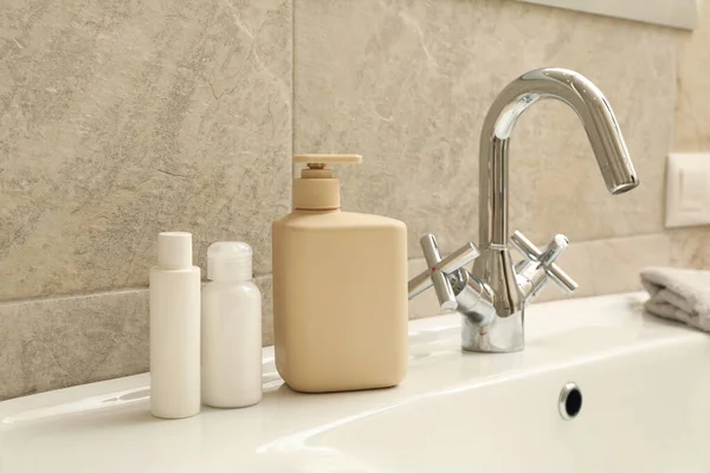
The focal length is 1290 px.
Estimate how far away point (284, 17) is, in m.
1.059
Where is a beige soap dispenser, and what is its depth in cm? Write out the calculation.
Position in the image: (336, 287)
Edge pixels: (322, 155), (348, 389)
Apparent size = sqrt((348 - 322)^2 + (389 - 155)^2) = 235 px
Real size: about 17.1 cm
Distance from the camera = focal length * real size / apparent size = 1290 * 17.1 / 235 = 93.9 cm
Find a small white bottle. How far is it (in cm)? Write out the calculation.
Position in the image: (174, 329)
Edge pixels: (174, 232), (174, 416)
Apparent size = 416 - 232 = 184 px
Real size: about 12.6 cm
Distance from the camera = focal length * real size / apparent size = 1290 * 12.6 / 184 = 88.3 cm
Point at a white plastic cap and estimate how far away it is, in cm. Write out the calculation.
Position in the image: (228, 261)
Edge pixels: (207, 263), (251, 260)
Apparent size = sqrt((251 - 207)^2 + (263 - 260)^2) = 44 px
Real size: about 3.1 cm
Distance from the camera = focal length * real size / apparent size = 1290 * 3.1 / 44 = 90.9 cm
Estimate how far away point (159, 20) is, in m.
0.986
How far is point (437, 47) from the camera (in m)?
1.181
